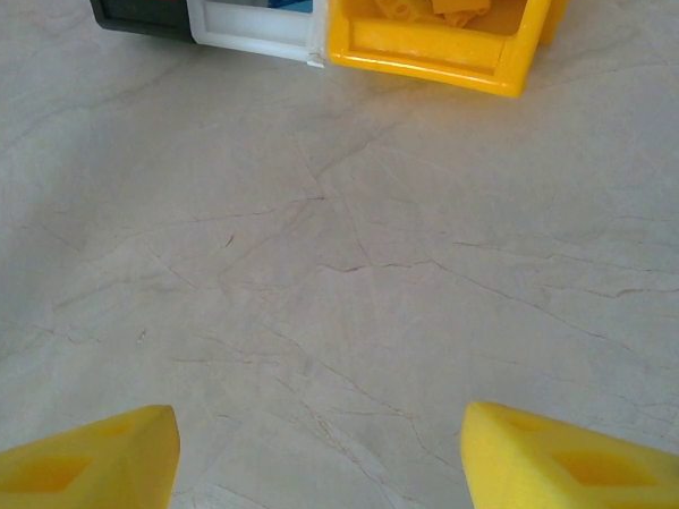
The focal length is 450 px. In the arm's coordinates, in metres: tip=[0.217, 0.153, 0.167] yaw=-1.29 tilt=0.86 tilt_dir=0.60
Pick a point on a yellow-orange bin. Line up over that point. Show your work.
Yellow-orange bin: pixel (486, 56)
Going straight down, the gripper lands at: (419, 422)
Error right in the image ≈ 0.057 m
Error up in the image ≈ 0.178 m
Image right, in the arm's axes = (cos(yaw), sin(yaw)) = (cos(-1.29), sin(-1.29)) = (0.277, -0.961)
Image up, in the arm's axes = (-sin(yaw), cos(yaw)) = (0.961, 0.277)
Move = error right × image right + error up × image up = 0.057 × (0.277, -0.961) + 0.178 × (0.961, 0.277) = (0.187, -0.005) m
New position = tip + move = (0.217, 0.153) + (0.187, -0.005) = (0.404, 0.148) m
Length of the move = √(0.187² + (-0.005)²) = 0.187 m
Lined up already (within 0.02 m)? 0.187 ≥ 0.02, so no
